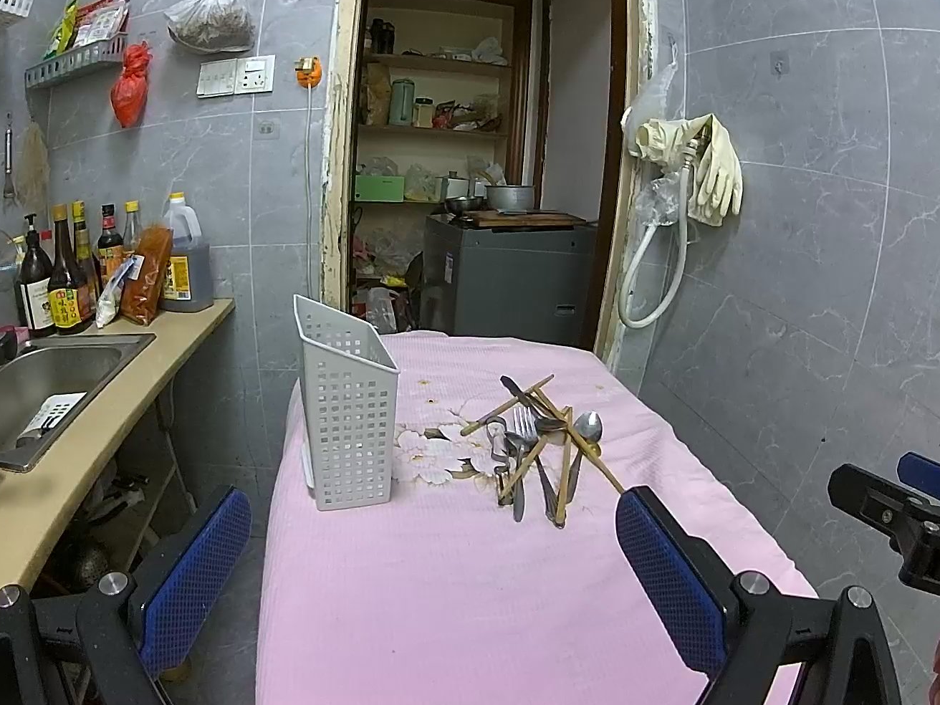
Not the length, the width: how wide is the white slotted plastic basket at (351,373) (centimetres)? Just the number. 7.3
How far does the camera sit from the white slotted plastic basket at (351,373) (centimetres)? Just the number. 32.4
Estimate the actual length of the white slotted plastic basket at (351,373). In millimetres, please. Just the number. 182
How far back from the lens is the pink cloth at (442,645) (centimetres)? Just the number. 25.8
